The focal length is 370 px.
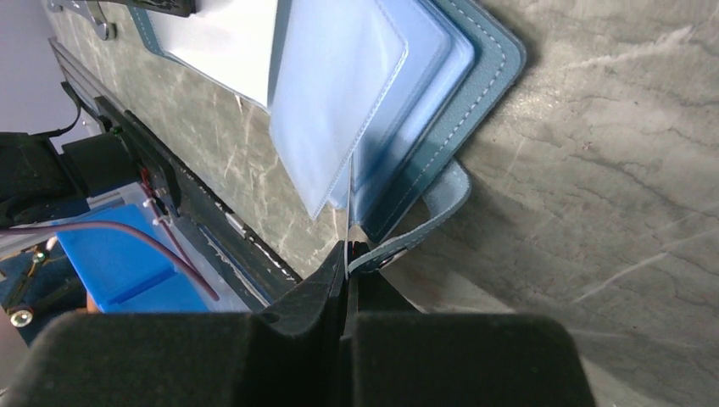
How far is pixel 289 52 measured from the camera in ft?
0.455

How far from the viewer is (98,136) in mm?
399

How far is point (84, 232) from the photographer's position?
0.558 meters

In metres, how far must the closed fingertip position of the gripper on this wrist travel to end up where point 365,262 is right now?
0.041

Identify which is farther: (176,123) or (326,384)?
(176,123)

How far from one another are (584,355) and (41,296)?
64.75 inches

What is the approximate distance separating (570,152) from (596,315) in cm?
5.1

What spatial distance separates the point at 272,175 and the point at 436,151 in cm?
12.8

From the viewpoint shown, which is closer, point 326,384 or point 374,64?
point 326,384

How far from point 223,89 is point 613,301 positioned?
0.216 meters

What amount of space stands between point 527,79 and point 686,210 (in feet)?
0.154

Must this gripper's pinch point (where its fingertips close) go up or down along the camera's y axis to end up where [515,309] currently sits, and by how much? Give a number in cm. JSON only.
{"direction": "down", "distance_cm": 1.9}

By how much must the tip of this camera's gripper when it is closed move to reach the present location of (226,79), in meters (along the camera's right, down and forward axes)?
(-0.071, -0.086, 0.052)

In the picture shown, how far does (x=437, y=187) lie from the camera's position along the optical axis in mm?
127

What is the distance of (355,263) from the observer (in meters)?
0.108

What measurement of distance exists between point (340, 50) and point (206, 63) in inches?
4.92

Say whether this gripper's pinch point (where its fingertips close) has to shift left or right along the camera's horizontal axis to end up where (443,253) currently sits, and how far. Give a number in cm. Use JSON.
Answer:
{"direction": "right", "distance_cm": 3.6}

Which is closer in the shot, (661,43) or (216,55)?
(661,43)

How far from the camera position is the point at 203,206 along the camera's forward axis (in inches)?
13.79

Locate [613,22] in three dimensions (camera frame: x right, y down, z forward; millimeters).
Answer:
(52, -38, 77)

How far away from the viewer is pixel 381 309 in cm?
7.9

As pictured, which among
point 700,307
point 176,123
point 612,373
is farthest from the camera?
point 176,123

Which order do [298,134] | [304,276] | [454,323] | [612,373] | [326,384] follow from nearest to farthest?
[454,323] < [326,384] < [612,373] < [298,134] < [304,276]

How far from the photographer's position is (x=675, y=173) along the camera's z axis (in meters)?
0.081

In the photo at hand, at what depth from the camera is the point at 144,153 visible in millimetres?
384

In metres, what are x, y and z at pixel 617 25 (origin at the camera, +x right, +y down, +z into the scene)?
(0.053, -0.037, 0.077)

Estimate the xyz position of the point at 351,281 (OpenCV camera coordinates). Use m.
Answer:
(-0.004, 0.021, 0.100)
